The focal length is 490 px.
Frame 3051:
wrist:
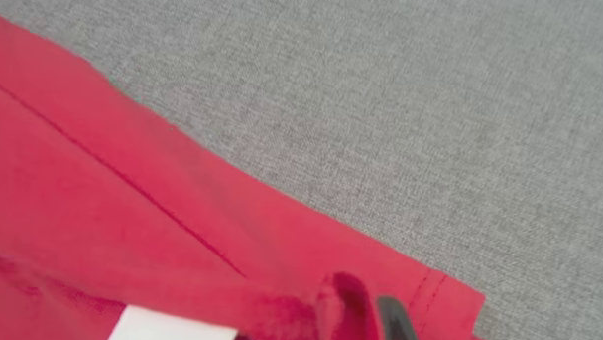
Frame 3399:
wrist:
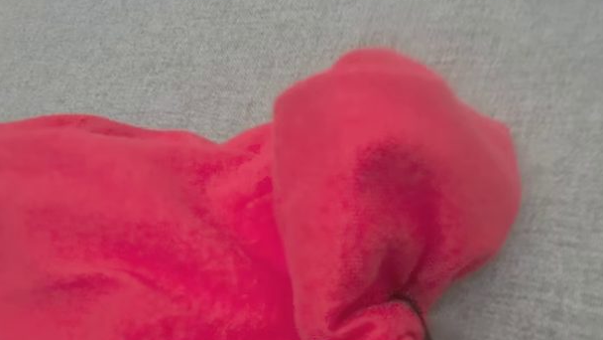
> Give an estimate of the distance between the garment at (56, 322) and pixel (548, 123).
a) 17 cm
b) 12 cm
b
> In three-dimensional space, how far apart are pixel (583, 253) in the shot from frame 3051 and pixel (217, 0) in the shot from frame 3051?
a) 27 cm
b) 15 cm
b
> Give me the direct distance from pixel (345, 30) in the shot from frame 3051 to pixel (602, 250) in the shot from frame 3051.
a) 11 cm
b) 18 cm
a
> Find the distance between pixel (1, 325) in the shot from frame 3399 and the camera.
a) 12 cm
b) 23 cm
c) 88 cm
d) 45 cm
a
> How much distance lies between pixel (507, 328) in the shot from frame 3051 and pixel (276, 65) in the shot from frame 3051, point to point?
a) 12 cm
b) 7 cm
a
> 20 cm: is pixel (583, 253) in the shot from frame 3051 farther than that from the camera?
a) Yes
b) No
b
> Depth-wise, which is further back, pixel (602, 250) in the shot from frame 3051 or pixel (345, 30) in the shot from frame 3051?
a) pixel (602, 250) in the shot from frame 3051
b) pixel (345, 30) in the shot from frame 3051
b
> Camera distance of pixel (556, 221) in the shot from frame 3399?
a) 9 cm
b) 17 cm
a
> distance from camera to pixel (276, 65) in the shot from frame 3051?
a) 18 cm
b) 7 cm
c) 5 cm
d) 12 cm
a
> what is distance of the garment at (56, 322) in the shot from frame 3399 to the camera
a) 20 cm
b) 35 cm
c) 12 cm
c
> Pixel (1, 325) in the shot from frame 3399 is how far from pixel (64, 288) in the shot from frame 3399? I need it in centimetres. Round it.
2 cm
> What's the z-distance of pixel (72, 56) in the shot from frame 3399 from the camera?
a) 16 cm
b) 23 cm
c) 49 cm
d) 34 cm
b
